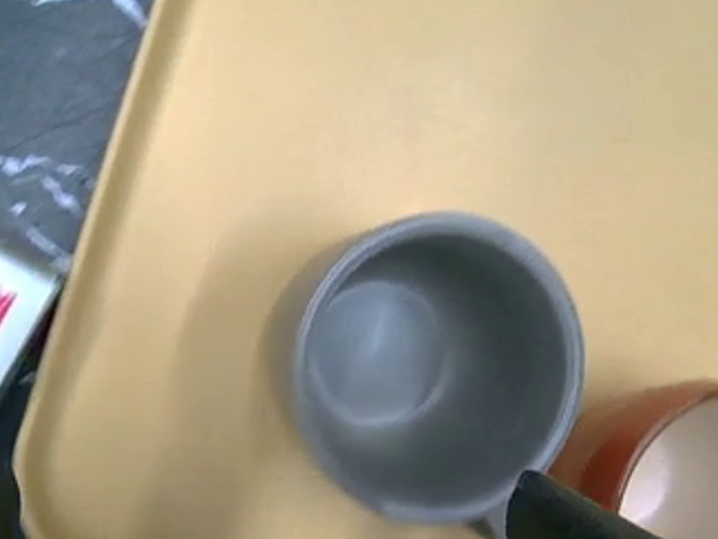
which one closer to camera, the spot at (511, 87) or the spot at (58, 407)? spot at (58, 407)
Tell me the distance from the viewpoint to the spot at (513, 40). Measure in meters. 0.246
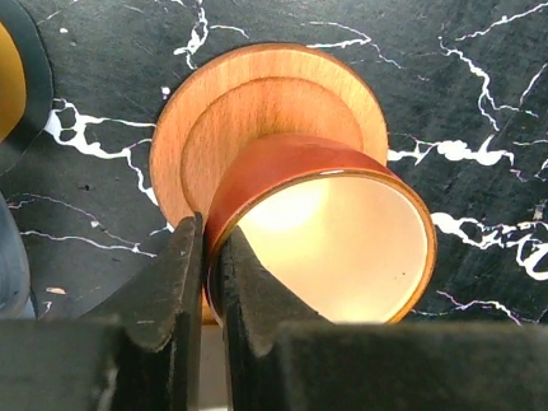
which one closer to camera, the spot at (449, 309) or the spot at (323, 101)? spot at (323, 101)
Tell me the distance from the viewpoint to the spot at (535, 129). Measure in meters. 0.210
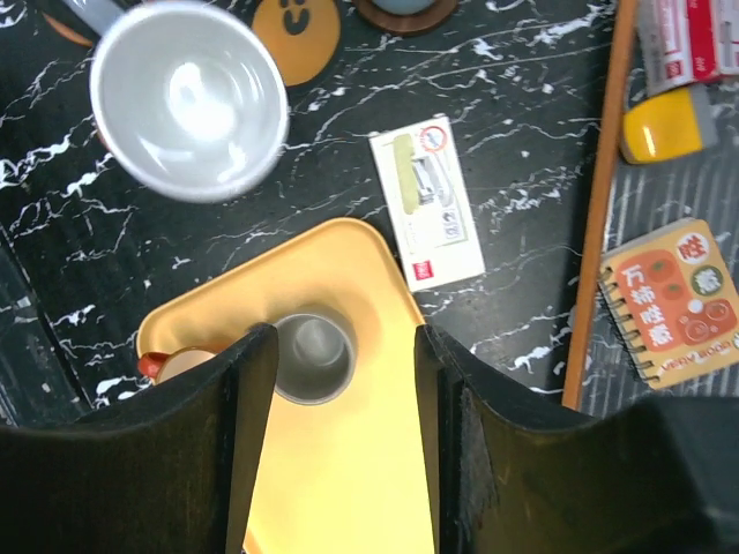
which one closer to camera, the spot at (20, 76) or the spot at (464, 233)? spot at (464, 233)
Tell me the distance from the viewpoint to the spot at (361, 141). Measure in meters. 0.344
